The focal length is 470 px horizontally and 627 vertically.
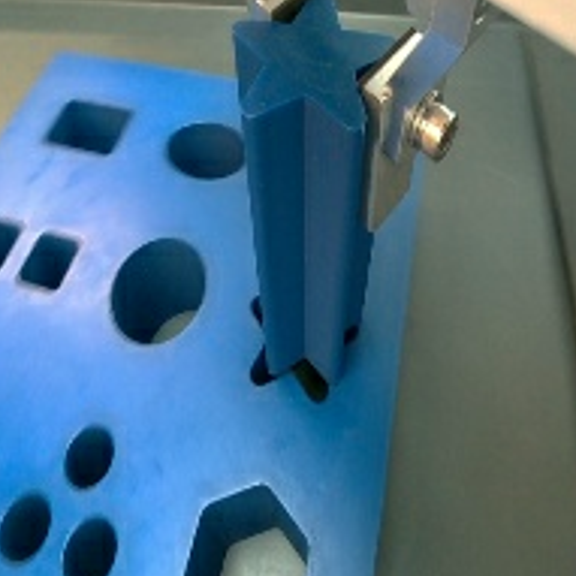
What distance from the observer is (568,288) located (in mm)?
253

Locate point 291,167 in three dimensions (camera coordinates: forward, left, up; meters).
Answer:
(0.123, -0.001, 0.024)

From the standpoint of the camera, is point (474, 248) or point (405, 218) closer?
point (405, 218)

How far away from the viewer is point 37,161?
25.3cm

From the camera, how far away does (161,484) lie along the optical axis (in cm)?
17.6

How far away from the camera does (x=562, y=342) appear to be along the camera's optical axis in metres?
0.240

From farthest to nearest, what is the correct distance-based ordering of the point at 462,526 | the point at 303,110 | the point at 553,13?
the point at 462,526 → the point at 303,110 → the point at 553,13

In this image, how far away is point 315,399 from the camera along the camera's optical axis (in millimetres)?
185

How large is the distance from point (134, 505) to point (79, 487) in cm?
2.5

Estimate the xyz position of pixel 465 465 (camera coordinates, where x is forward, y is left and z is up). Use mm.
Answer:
(218, -83, -62)

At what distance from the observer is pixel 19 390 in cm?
19.7

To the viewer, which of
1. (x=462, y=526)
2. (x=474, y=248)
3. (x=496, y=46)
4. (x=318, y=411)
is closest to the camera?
(x=318, y=411)

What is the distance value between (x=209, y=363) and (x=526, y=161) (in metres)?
0.227

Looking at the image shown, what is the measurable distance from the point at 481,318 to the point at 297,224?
0.154 m

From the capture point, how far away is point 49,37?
38.5 centimetres

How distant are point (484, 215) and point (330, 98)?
0.653ft

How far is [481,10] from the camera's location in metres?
0.089

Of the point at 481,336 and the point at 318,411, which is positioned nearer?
the point at 318,411

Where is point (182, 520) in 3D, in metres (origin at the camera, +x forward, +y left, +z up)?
(0.170, 0.037, -0.061)

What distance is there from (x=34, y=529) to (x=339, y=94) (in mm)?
169

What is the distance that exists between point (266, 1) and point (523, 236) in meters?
0.208

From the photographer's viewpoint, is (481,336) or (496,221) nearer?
(481,336)

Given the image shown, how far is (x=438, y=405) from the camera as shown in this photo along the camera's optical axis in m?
0.231
